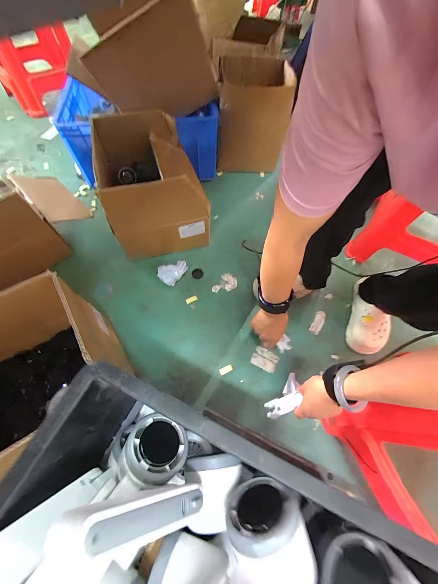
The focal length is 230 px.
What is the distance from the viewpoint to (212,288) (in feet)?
2.41

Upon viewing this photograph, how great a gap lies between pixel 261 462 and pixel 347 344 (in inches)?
23.45

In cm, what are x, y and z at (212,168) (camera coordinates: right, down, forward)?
(-2.8, -51.3, 94.0)

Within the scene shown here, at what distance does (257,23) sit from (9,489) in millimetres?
1881

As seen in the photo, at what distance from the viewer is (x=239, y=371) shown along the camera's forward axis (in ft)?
2.04

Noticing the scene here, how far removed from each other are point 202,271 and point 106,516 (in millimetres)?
663

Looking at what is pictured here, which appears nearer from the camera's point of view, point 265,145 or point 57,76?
point 265,145

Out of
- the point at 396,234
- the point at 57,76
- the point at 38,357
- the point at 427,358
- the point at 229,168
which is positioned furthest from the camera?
the point at 57,76

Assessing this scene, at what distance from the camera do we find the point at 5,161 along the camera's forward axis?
101.3 centimetres

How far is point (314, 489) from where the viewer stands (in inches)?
6.98

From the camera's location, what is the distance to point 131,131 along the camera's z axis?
72.1cm

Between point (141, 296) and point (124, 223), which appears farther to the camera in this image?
point (141, 296)

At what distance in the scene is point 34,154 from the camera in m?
1.06

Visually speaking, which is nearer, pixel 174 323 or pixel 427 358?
pixel 427 358

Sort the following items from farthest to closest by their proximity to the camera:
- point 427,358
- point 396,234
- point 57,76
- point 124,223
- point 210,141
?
point 57,76, point 210,141, point 396,234, point 124,223, point 427,358

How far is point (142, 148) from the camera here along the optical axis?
0.78m

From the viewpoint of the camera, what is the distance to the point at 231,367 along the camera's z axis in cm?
62.2

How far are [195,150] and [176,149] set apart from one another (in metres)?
0.07

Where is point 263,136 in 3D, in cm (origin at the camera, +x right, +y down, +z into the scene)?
(16.7, -59.1, 86.1)

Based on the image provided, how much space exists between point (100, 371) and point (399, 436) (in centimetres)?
48.4

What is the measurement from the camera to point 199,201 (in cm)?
64.7

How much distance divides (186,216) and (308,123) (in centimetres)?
52.1

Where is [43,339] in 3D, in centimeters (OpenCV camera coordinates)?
(-42.8, 11.7, 55.3)
